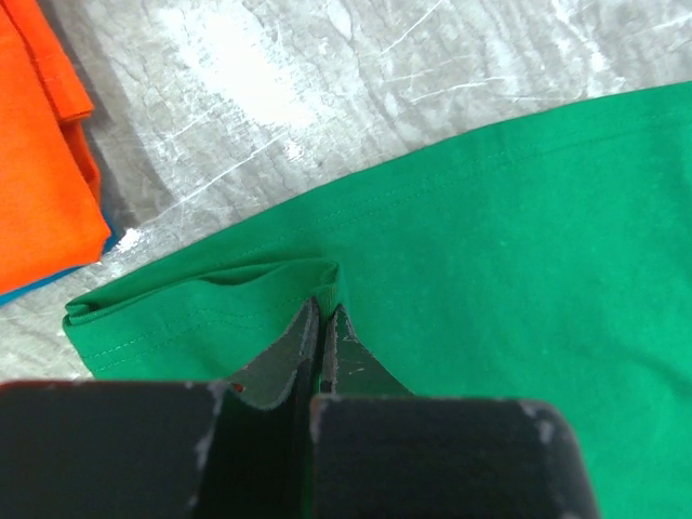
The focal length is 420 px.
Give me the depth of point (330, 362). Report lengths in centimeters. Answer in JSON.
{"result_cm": 9.3}
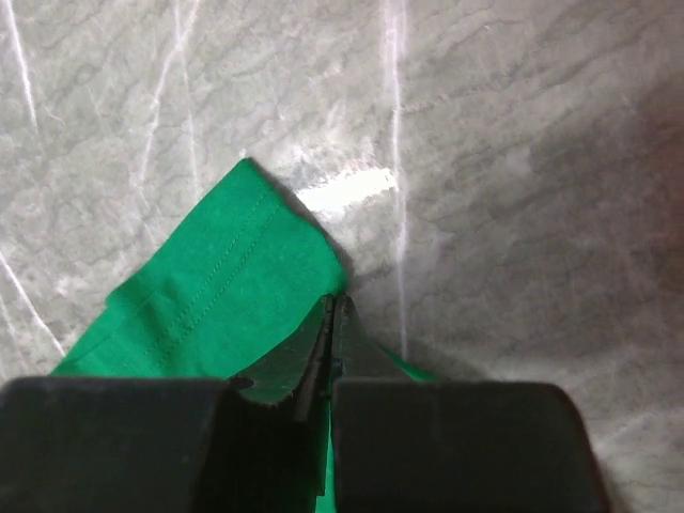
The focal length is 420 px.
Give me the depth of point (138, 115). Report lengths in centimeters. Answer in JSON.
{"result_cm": 15.2}
